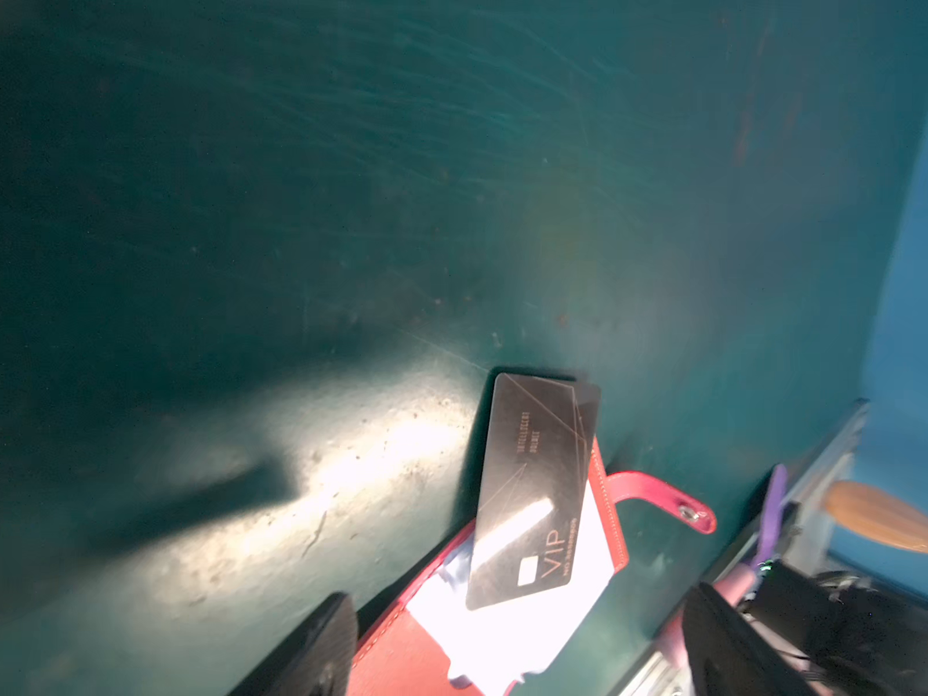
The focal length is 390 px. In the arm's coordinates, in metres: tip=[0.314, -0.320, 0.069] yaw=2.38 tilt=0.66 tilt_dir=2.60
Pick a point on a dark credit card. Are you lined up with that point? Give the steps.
Dark credit card: pixel (544, 412)
Going straight down, the gripper lands at: (427, 479)
Error right in the image ≈ 0.047 m
Error up in the image ≈ 0.013 m
Image right, in the arm's axes = (cos(yaw), sin(yaw)) = (cos(2.38), sin(2.38)) = (-0.724, 0.690)
Image up, in the arm's axes = (-sin(yaw), cos(yaw)) = (-0.690, -0.724)
Move = error right × image right + error up × image up = 0.047 × (-0.724, 0.690) + 0.013 × (-0.690, -0.724) = (-0.043, 0.023) m
Goal = tip + move = (0.314, -0.320) + (-0.043, 0.023) = (0.271, -0.297) m
Distance to move = √((-0.043)² + 0.023²) = 0.049 m
Lined up (within 0.02 m)? 0.049 ≥ 0.02, so no
